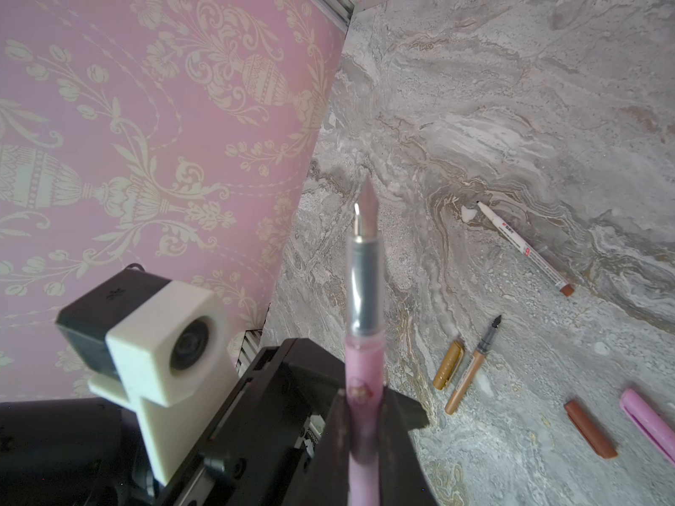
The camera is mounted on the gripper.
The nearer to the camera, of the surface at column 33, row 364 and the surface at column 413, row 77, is the surface at column 413, row 77.
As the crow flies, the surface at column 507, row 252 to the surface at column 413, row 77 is 0.298 metres.
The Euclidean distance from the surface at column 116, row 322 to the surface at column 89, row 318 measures 0.009 metres.
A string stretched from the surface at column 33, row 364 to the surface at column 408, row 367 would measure 0.607 metres.
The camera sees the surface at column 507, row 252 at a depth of 0.298 metres.
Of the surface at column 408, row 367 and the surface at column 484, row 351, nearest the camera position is the surface at column 484, row 351.
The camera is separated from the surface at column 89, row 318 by 0.102 metres.
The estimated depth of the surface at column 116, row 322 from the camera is 0.102 metres.
